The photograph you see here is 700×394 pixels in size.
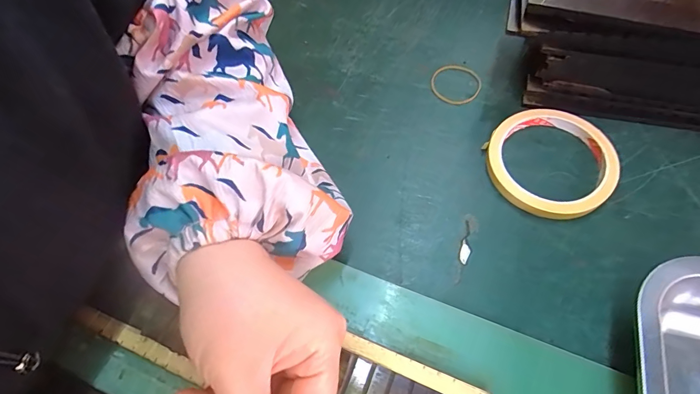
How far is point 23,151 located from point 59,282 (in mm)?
67

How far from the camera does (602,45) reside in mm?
279

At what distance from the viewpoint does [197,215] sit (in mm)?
192

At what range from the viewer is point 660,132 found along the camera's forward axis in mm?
312

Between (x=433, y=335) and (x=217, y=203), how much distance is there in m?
0.156

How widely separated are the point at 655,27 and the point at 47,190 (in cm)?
36.4

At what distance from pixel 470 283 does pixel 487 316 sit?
24mm

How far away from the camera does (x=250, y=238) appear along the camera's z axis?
204 millimetres

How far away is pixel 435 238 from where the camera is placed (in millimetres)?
282

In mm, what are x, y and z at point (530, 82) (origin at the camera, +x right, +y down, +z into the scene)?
(156, -99, 332)

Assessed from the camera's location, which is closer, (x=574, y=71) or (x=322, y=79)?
(x=574, y=71)

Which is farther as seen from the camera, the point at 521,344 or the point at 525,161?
the point at 525,161

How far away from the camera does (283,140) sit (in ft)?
0.807

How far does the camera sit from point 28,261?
0.564ft

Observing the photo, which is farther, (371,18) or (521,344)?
(371,18)

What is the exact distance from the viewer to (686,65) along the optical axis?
0.903 feet

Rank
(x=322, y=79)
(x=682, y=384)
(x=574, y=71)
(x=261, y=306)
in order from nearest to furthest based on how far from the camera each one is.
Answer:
(x=261, y=306) < (x=682, y=384) < (x=574, y=71) < (x=322, y=79)

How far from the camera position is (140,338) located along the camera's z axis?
0.812 feet

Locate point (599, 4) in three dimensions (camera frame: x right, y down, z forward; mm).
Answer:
(166, -128, 255)

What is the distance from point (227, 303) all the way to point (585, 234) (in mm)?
249

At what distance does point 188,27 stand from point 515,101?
26.3 centimetres

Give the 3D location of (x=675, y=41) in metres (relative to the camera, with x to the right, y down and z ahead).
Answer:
(0.220, -0.105, 0.259)

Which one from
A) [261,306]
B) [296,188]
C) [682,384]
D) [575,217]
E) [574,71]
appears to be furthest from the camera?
[574,71]
